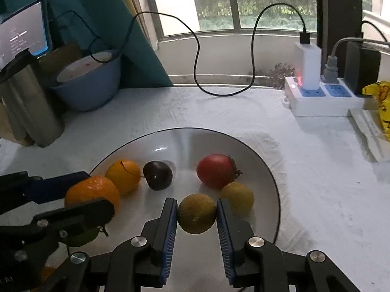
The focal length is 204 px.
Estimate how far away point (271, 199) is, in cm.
13.5
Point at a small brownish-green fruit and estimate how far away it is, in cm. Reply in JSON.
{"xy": [197, 213], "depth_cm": 11.2}
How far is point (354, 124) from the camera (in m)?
0.202
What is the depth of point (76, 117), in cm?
34.9
